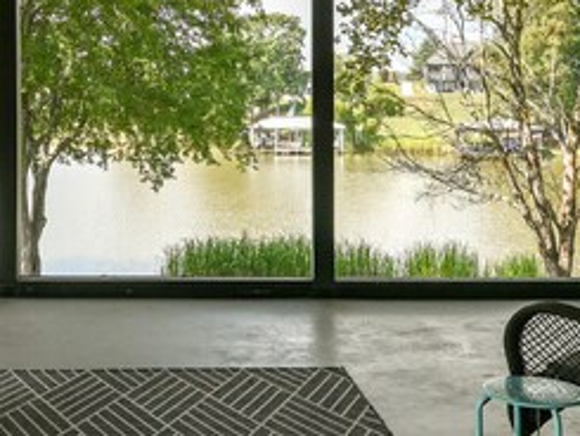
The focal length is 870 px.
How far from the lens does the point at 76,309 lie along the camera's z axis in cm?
615

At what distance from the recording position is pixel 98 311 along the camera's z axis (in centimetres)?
608

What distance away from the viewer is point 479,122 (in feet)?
22.3

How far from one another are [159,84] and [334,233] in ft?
5.73

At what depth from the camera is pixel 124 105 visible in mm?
6618

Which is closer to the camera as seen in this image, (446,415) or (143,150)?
(446,415)

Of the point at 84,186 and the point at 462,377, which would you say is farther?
the point at 84,186

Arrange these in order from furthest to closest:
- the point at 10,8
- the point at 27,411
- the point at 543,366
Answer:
the point at 10,8, the point at 27,411, the point at 543,366

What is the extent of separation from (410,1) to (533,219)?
188 centimetres

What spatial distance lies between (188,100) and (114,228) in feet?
3.69

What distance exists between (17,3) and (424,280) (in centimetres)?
367

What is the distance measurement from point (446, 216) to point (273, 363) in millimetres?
2415

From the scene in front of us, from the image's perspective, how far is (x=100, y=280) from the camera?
6553 millimetres

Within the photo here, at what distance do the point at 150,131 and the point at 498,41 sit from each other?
272 centimetres

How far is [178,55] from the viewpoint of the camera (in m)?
6.60

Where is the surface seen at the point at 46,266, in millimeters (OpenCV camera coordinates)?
(-1870, 374, 6616)

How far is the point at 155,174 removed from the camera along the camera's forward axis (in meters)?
6.61

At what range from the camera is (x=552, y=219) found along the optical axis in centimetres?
688

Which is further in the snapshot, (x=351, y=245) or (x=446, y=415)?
(x=351, y=245)

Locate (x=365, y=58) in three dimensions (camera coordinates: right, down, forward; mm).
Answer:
(562, -1205, 6581)

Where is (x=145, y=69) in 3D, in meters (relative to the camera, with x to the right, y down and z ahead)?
(-1.12, -1.14, 6.63)

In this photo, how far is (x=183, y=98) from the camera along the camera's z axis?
6.60m

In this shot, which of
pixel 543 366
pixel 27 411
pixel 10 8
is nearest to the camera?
pixel 543 366
